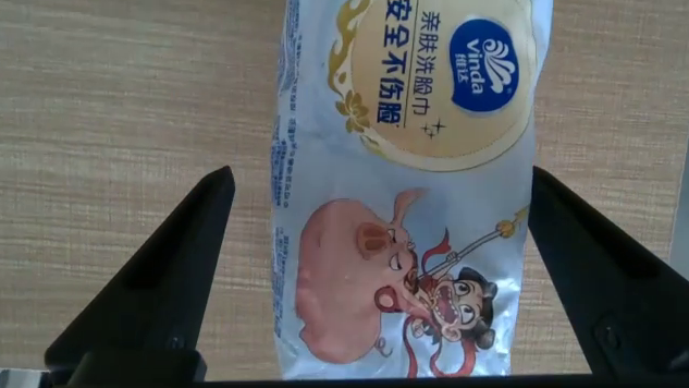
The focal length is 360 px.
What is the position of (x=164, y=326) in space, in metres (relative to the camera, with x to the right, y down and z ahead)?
(-0.036, 0.026, 0.071)

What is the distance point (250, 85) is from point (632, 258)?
181 mm

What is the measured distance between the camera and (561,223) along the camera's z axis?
10.0cm

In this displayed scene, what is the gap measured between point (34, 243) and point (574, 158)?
311 millimetres

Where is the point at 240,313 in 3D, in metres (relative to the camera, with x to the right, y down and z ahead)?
(-0.061, 0.070, 0.208)

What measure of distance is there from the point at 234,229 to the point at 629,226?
0.742 ft

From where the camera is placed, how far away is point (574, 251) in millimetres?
95

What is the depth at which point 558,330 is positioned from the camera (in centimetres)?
20.6

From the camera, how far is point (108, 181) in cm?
20.1

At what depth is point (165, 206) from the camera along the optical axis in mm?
201

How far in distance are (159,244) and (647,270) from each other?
111mm

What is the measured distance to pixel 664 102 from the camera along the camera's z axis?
0.655 ft

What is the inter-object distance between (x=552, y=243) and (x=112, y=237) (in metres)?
0.218

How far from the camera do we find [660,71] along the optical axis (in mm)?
198

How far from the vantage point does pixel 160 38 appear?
7.65 inches

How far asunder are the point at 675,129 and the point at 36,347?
38.9 cm

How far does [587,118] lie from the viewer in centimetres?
19.9

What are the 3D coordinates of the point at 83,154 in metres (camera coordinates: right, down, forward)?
(-0.147, -0.022, 0.199)
